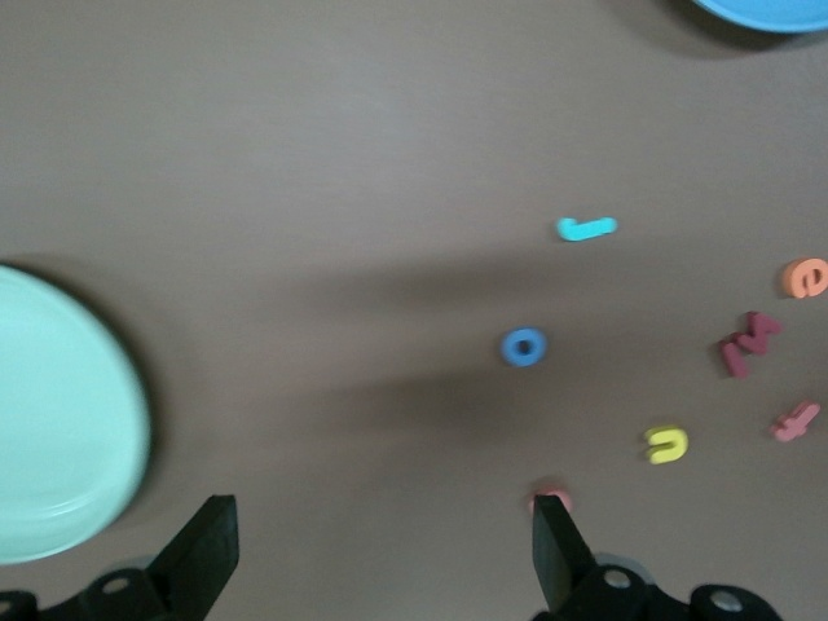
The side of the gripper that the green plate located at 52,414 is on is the left.
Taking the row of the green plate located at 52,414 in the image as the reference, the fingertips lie below it.
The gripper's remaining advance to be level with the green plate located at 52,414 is 16 cm.
